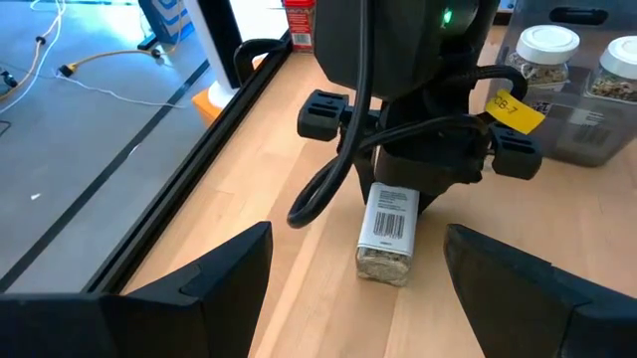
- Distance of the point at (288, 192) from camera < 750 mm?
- yes
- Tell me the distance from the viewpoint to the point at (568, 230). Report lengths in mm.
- Depth: 283 mm.
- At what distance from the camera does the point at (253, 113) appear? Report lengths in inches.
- Its depth is about 17.2 in.
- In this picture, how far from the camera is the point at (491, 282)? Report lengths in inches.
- The point at (491, 282) sits about 3.1 in away.
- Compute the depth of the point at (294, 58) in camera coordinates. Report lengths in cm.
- Roughly 51.3 cm from the viewpoint.
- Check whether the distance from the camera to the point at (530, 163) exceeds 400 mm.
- no
